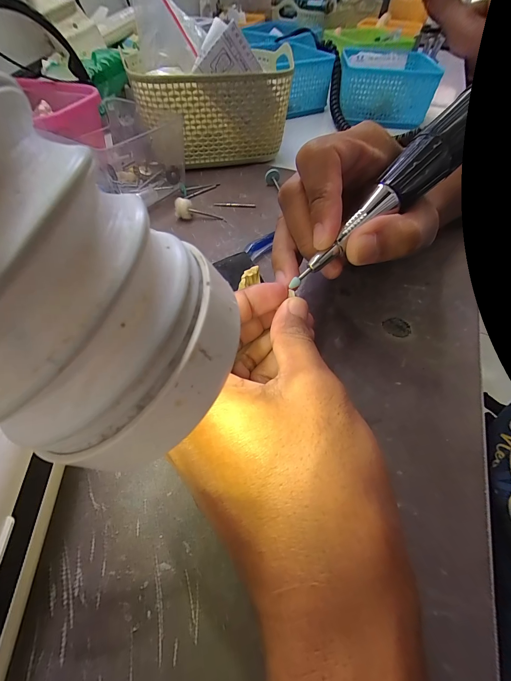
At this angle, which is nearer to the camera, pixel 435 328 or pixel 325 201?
pixel 325 201

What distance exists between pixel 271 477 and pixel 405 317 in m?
0.17

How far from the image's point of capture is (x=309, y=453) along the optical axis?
8.2 cm

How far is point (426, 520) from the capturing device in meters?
0.13

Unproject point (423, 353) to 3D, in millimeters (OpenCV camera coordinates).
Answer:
(110, 8, 186)

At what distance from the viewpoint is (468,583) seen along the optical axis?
0.384 ft

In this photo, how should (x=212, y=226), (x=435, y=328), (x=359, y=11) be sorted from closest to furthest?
(x=435, y=328) < (x=212, y=226) < (x=359, y=11)

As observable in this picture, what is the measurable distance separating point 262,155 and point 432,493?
1.184 feet

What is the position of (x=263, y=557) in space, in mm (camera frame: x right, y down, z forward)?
(2, 57, 74)

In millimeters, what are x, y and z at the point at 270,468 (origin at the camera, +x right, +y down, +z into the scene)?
(4, 37, 81)

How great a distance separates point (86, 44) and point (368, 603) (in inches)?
24.44

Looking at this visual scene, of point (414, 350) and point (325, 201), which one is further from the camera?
point (414, 350)

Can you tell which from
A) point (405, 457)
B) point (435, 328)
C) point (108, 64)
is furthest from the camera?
point (108, 64)

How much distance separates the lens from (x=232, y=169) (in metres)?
0.34

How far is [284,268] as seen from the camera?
15.3 cm

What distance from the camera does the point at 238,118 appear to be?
294 mm

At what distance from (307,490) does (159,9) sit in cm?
39.7

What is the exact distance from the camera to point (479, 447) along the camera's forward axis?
14.8 cm

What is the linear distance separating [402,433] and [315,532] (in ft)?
0.35

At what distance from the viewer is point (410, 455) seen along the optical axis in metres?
0.15

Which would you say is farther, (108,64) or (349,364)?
(108,64)

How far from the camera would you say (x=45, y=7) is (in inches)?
13.83

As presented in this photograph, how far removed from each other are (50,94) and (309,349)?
437 mm
